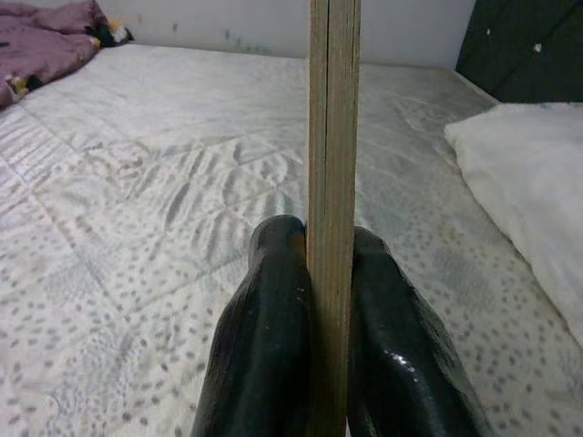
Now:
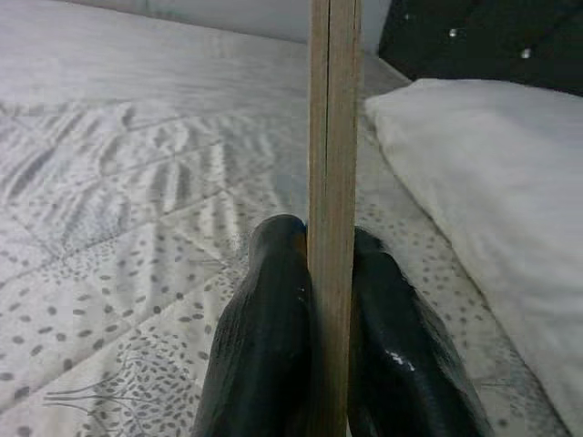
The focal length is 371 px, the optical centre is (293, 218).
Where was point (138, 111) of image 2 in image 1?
[245, 146]
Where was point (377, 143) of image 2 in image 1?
[457, 168]
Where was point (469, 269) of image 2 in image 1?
[549, 292]
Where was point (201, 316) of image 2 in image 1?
hidden
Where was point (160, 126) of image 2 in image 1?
[263, 159]
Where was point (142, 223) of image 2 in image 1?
hidden
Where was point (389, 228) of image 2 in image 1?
[470, 252]
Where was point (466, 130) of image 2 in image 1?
[547, 161]
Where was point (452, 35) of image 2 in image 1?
[537, 50]
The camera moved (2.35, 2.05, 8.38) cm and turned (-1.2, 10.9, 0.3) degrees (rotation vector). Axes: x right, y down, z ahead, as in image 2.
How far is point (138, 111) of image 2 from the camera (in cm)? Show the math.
Match in image 1: (245, 146)
Lens distortion: small
Without the rotation = (245, 146) rotated by (1.2, -10.9, -0.3) degrees = (170, 135)
Parallax in x = 170 − 138 = 32 px
Pixels from centre = 170 − 293 = -123 px
Depth = (focal length × move right − pixels from centre × move ahead) ÷ parallax = (371 × 2.35 − (-123) × 8.38) ÷ 32 = (871.85 − (-1030.74)) ÷ 32 = 1902.59 ÷ 32 = 59.5 cm
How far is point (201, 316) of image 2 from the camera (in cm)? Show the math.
Match in image 1: hidden, so can't triangulate
Estimated depth ≈ 29.5 cm
